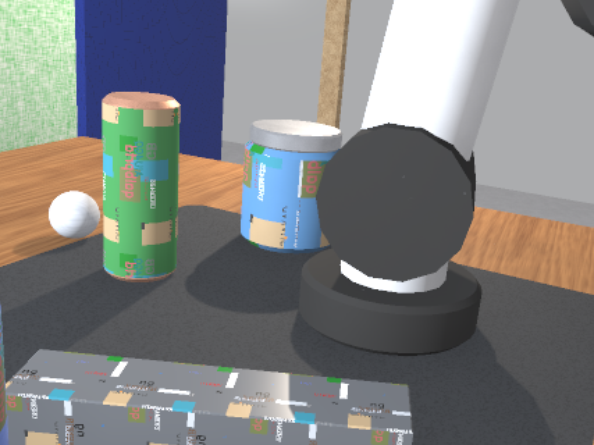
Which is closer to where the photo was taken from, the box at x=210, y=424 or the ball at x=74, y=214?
box
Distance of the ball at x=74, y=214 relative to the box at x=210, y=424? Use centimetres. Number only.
33.8
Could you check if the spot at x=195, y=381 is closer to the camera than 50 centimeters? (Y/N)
Y
